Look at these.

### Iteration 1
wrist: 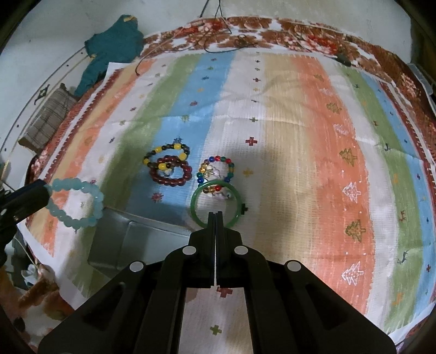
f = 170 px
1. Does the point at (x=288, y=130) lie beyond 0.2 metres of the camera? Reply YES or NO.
YES.
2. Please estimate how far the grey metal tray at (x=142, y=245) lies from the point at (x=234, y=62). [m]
About 0.540 metres.

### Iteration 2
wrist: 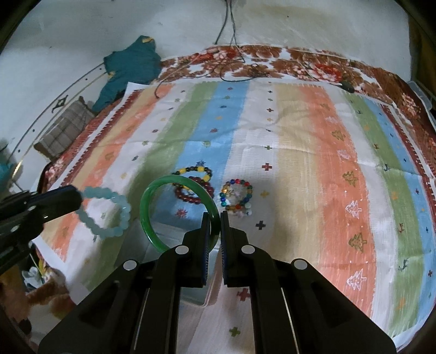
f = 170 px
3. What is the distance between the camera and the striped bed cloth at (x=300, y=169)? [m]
About 0.304 metres.
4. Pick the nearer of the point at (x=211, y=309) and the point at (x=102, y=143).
The point at (x=211, y=309).
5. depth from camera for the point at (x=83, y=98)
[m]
About 0.721 metres.

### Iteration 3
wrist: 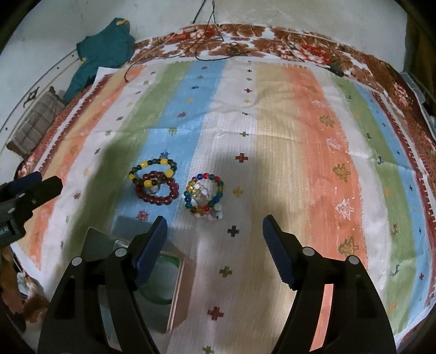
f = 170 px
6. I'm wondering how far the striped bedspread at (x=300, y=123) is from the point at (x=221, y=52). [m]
About 0.476 metres.
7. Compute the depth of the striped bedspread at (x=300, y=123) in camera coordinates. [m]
About 0.305 metres.
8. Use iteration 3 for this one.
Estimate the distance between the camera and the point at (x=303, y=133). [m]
About 0.291 metres.

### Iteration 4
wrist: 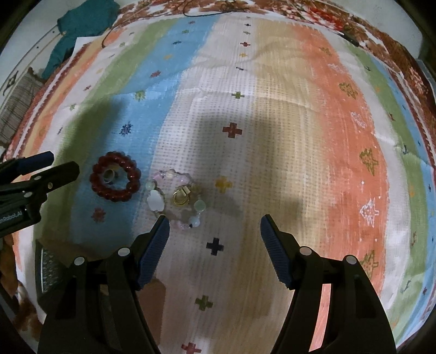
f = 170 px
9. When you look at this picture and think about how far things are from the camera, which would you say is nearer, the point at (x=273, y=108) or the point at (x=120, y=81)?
The point at (x=273, y=108).
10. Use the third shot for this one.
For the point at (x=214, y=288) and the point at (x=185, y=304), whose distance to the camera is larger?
The point at (x=214, y=288).
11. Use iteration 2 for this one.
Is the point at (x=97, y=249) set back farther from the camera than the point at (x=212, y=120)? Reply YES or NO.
NO.

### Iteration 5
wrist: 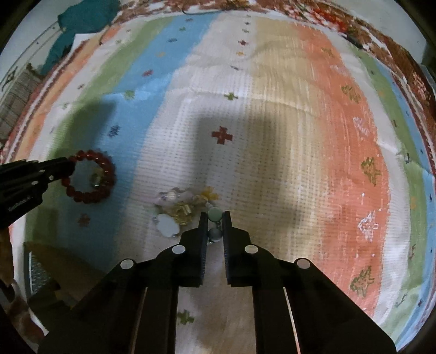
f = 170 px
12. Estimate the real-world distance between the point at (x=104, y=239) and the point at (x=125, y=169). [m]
About 0.080 metres.
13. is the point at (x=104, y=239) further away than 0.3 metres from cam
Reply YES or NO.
NO.
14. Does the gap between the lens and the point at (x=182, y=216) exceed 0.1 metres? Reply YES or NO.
YES.
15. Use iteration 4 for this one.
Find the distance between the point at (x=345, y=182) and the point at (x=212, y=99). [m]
About 0.187 metres.

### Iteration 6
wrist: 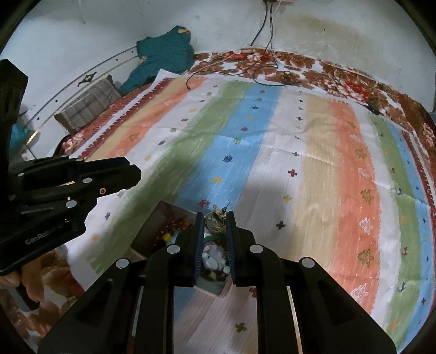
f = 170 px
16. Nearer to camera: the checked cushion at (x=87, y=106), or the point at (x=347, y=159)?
The point at (x=347, y=159).
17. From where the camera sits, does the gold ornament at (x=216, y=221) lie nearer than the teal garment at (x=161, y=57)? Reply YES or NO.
YES.
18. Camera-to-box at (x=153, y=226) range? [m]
About 0.236 metres.
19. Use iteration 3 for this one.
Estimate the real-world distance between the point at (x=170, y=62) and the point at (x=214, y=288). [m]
About 0.702 metres.
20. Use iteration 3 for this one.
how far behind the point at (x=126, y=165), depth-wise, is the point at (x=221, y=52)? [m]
About 0.242 metres.
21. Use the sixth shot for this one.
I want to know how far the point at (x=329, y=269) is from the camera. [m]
About 0.193 metres.
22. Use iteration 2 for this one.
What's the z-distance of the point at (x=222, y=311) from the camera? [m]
About 0.178 metres.
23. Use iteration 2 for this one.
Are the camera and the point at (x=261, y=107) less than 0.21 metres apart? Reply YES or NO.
NO.
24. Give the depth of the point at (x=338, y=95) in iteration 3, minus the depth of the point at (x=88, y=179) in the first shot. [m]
0.055 metres.
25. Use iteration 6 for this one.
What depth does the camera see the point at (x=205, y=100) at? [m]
About 0.546 metres.
